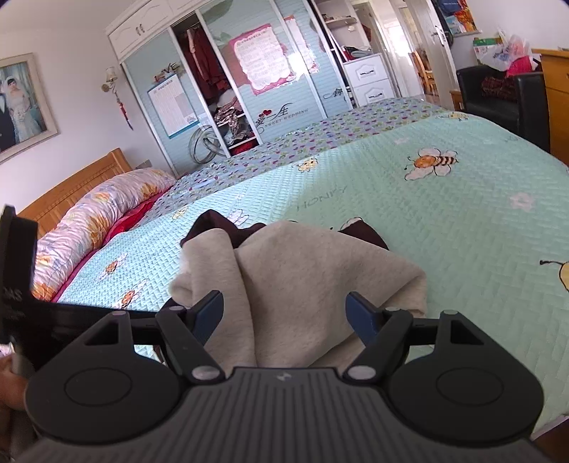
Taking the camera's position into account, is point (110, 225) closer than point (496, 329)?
No

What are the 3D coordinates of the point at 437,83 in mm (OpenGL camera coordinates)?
(1769, 1748, -2380)

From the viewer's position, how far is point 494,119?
3.286 ft

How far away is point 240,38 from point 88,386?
265.7 cm

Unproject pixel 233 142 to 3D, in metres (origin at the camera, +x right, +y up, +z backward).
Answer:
(-0.561, 0.933, -2.607)

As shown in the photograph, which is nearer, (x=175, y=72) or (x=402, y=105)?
(x=402, y=105)

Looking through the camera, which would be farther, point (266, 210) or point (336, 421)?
point (266, 210)

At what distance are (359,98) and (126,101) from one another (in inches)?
90.14

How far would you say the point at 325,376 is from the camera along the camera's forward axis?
55 mm

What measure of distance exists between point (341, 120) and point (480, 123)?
83.9cm

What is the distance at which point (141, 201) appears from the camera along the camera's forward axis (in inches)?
59.26

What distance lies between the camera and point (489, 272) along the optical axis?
0.820 feet

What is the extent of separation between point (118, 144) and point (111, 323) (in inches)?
99.81

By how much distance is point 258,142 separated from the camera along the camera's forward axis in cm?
248.4

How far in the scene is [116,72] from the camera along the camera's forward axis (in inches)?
75.56

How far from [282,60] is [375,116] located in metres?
1.437

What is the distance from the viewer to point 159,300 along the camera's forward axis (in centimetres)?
53.1

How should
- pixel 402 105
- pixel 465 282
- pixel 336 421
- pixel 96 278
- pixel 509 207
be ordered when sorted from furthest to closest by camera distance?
pixel 402 105
pixel 96 278
pixel 509 207
pixel 465 282
pixel 336 421

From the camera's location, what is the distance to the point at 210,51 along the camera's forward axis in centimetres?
203.2

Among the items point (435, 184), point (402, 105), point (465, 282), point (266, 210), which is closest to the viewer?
point (465, 282)

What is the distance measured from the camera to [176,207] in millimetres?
1206

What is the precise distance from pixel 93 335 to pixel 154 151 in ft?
9.446

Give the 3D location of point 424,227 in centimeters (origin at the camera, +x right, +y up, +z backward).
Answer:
(21.6, 0.8, -37.8)
